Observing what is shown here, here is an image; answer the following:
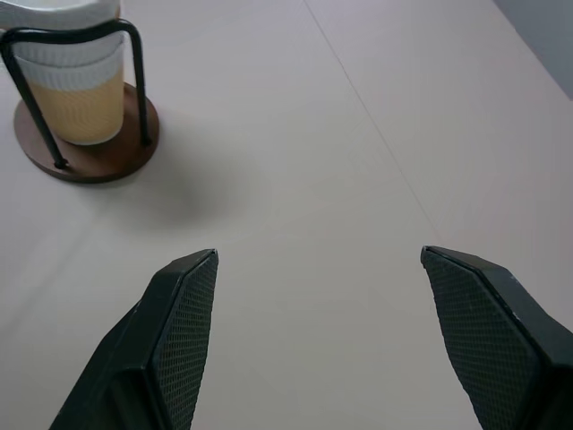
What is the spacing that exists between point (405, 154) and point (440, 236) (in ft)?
0.32

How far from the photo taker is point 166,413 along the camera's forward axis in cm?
6.3

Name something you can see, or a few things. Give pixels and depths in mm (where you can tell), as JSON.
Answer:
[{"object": "wire cup holder", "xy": [94, 159]}, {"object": "paper cups", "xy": [72, 90], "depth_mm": 216}]

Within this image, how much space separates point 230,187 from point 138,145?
0.269 feet

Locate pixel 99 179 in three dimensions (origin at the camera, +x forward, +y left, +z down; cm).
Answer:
(26.6, 13.9, -2.8)

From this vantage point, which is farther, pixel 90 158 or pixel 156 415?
pixel 90 158

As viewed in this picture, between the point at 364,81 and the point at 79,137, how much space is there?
12.18 inches

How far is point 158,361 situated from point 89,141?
25.6 cm

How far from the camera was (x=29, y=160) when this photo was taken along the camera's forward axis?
10.15 inches

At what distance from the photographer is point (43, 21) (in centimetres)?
17.4

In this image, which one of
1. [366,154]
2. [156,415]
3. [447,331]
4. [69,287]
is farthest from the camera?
[366,154]

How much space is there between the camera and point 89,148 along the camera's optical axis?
0.885 ft

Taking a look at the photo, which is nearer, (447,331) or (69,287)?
(447,331)

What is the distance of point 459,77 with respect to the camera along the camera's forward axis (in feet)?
1.56

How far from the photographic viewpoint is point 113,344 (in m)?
0.06

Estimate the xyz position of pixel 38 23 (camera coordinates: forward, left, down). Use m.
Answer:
(0.174, 0.123, -0.097)

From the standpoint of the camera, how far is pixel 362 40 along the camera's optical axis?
0.44 metres

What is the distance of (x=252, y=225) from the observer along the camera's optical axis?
11.35 inches
